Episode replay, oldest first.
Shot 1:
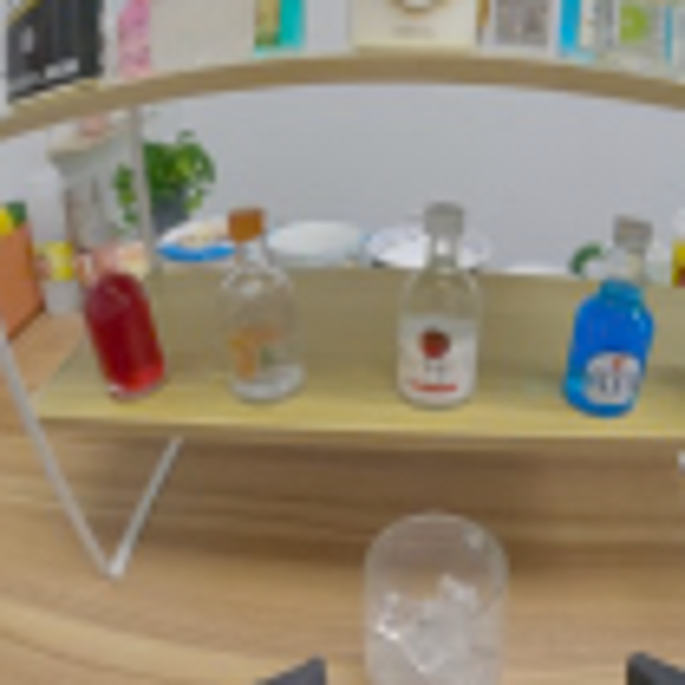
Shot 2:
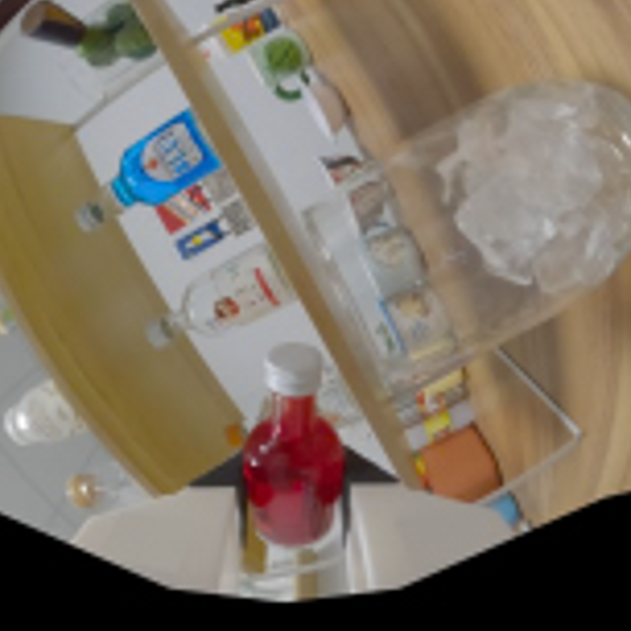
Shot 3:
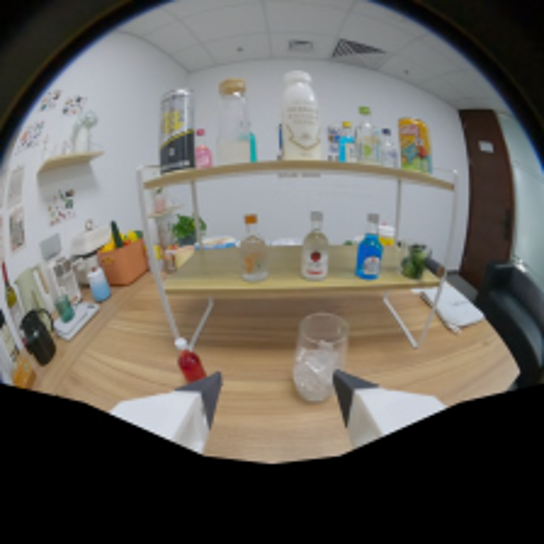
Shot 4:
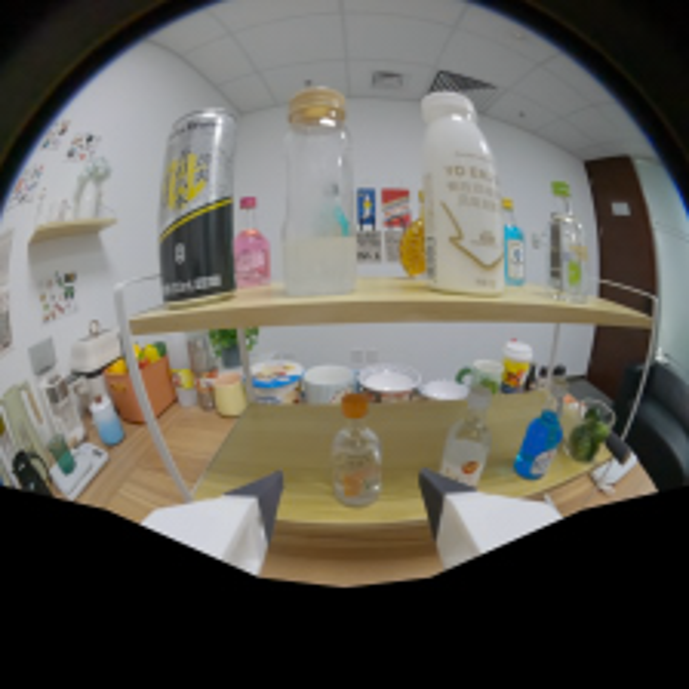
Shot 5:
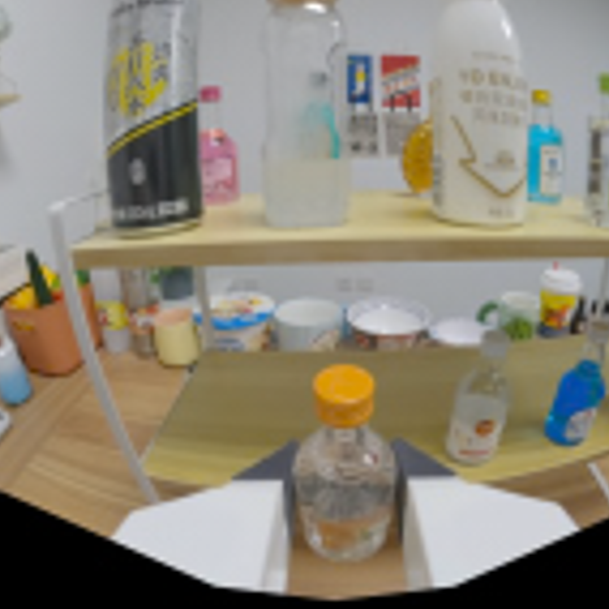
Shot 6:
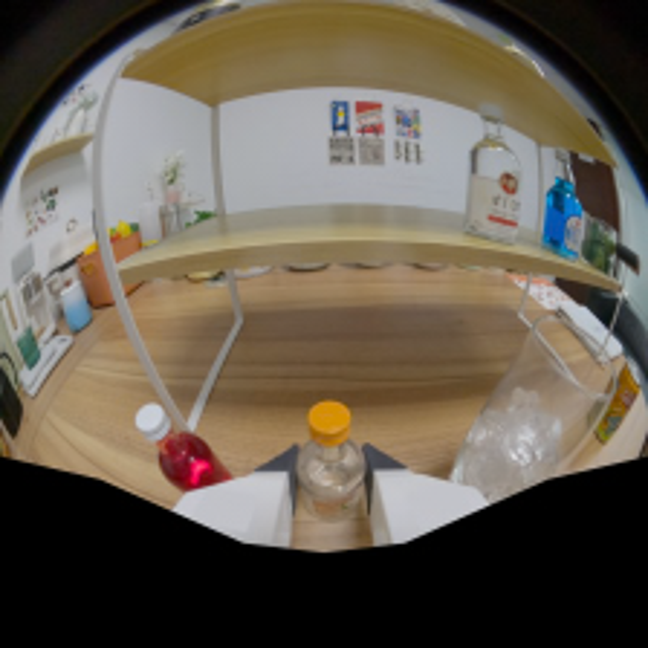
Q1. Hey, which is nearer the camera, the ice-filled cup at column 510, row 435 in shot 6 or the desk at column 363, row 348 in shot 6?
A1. the ice-filled cup

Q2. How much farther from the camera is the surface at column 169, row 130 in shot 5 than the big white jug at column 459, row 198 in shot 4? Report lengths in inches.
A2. 1.6 inches

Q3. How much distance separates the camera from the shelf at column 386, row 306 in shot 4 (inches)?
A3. about 5.0 inches

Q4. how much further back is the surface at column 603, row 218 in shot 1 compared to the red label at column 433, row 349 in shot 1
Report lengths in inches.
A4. about 66.1 inches

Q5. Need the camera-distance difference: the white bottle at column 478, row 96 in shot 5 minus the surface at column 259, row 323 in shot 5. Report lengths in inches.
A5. about -18.9 inches

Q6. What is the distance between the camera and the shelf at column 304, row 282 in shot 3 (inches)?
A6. about 12.1 inches

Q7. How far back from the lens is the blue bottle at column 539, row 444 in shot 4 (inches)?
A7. about 7.0 inches

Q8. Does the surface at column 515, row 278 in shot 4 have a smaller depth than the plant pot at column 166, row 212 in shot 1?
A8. yes

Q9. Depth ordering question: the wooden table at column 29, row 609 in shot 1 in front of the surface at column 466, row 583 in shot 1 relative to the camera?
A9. no

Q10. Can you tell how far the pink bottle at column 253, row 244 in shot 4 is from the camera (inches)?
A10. about 9.5 inches

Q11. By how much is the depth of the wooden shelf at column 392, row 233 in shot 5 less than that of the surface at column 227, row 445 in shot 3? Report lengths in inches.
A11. 2.0 inches

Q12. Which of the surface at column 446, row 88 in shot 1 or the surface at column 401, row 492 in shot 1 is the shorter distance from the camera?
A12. the surface at column 401, row 492 in shot 1

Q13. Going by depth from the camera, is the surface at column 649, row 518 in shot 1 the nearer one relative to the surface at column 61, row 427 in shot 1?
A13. no

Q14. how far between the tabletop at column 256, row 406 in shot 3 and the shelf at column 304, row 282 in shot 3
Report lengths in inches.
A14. about 8.1 inches

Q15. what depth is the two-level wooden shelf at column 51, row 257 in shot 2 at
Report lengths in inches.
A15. about 8.5 inches

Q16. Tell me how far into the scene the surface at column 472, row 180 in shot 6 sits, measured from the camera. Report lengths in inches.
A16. about 4.5 inches

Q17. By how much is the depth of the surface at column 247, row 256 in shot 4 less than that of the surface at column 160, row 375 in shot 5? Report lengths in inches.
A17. 16.1 inches

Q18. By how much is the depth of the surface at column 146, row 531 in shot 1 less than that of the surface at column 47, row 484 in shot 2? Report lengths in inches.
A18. 32.5 inches

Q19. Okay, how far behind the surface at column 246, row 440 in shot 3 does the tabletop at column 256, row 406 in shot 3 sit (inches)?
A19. about 2.2 inches

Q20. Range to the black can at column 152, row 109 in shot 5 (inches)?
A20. about 6.1 inches

